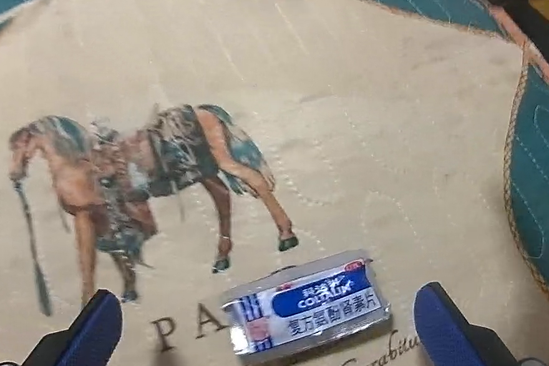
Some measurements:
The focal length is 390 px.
<question>Measure the small blue packet near 318,302 for me, longest side.</question>
<answer>5.3 centimetres or so.</answer>
<question>Which one is closer up, the horse-print rug near 110,122 or the small blue packet near 318,302?</question>
<answer>That would be the small blue packet.</answer>
